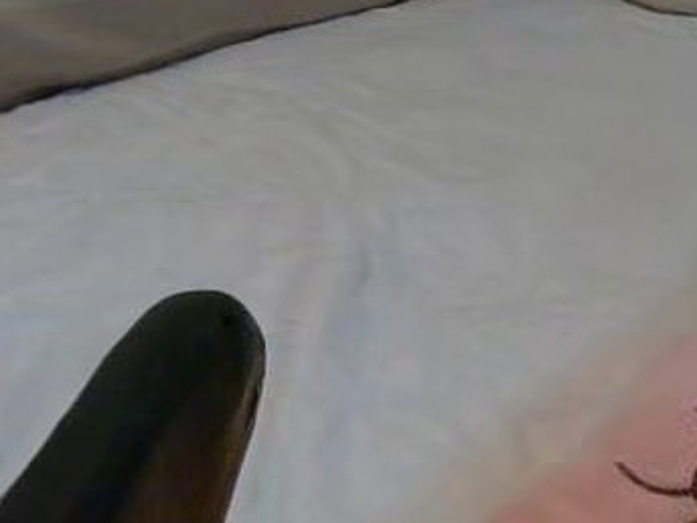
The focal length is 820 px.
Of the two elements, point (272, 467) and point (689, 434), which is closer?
point (689, 434)

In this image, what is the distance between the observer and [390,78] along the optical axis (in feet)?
2.781

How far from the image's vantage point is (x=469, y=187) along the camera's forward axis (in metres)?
0.614

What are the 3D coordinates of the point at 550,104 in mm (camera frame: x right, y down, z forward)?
(192, -149, 776)

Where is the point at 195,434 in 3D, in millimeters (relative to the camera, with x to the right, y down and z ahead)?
(-15, 17, 82)

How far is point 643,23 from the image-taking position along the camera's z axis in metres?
1.011

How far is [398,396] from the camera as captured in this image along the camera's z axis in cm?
40.4

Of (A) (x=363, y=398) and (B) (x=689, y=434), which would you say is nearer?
(B) (x=689, y=434)

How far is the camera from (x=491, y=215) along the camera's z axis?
57.2 cm

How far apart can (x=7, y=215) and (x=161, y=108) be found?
0.768ft

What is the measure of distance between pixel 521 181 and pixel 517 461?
0.309m

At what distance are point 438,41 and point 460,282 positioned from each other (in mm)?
531

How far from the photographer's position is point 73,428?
75mm

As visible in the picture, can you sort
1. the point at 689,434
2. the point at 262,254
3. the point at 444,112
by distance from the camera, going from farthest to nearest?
the point at 444,112 > the point at 262,254 > the point at 689,434

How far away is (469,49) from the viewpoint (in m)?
0.929

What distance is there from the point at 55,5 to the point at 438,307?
552 millimetres

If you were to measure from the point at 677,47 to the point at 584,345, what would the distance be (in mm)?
616

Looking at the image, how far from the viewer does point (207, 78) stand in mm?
861

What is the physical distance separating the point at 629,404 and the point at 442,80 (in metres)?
0.660

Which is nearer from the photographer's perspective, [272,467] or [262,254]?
[272,467]

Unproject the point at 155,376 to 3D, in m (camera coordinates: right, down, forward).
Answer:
(-0.019, 0.011, 0.083)

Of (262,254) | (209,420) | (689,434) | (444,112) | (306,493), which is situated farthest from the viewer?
(444,112)

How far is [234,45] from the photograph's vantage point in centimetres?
95.6
